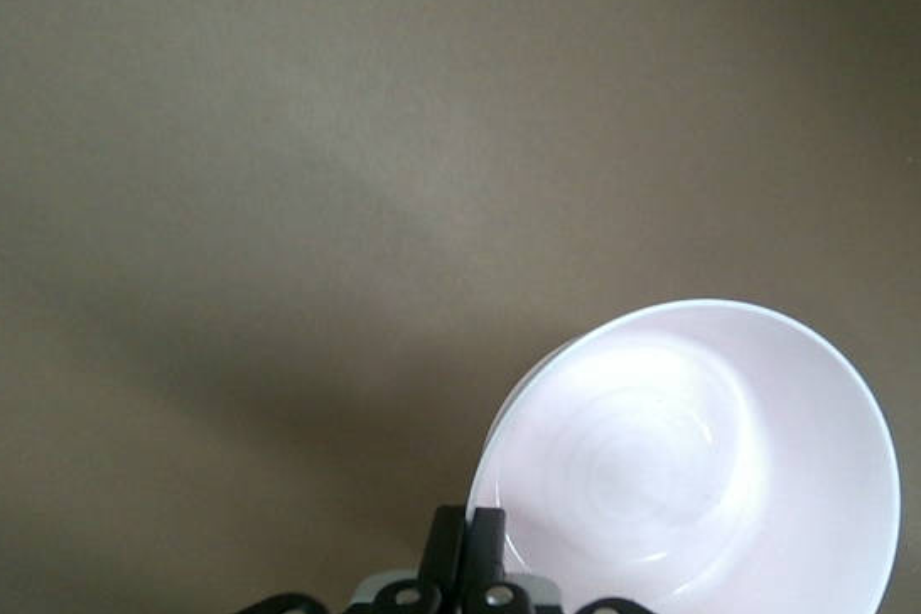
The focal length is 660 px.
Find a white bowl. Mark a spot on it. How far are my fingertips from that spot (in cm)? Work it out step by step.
Where the fingertips would meet: at (468, 546), depth ≈ 16.4 cm
White bowl: at (690, 464), depth ≈ 20.5 cm
Forward = object depth − fingertip depth = 20.5 − 16.4 = 4.1 cm
Right of the fingertips ≈ 6.7 cm
Down from the fingertips ≈ -1.0 cm
Straight-line distance = √(forward² + right² + down²) = √(4.1² + 6.7² + (-1.0)²) = 7.9 cm
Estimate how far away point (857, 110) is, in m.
0.310
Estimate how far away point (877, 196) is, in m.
0.315
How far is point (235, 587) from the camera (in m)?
0.279
